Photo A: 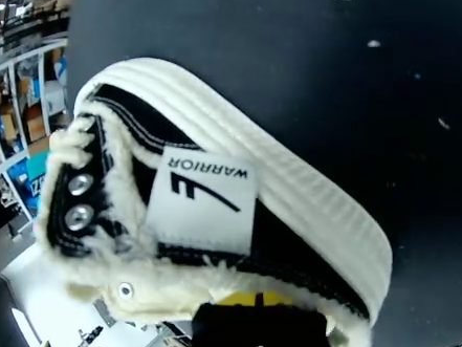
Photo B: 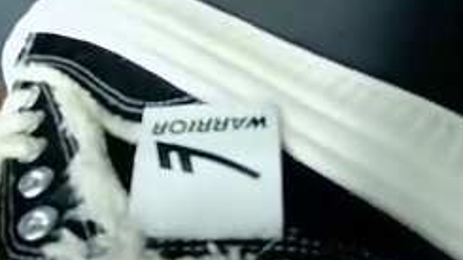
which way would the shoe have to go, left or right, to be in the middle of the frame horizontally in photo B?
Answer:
Left.
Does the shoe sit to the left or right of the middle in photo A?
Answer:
Left.
